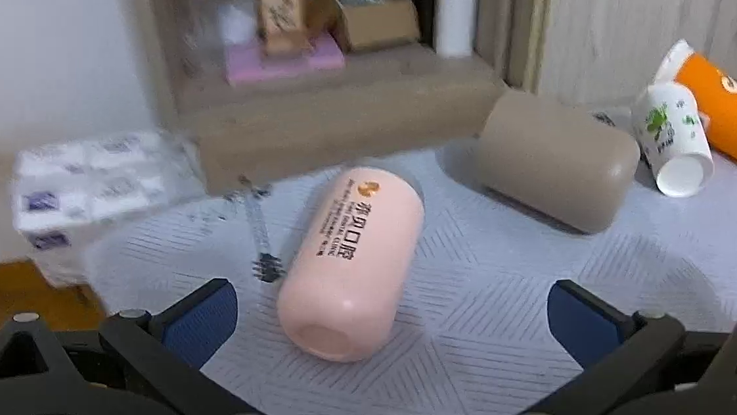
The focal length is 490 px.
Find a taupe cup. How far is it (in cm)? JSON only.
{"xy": [557, 161], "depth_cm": 30.9}
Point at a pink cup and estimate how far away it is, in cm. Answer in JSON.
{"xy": [351, 262], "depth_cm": 23.8}
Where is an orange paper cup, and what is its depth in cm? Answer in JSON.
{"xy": [724, 108], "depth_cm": 38.8}
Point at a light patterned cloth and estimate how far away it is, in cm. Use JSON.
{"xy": [487, 310], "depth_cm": 28.5}
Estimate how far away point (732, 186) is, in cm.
37.5
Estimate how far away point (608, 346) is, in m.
0.102
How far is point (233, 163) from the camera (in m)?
0.653
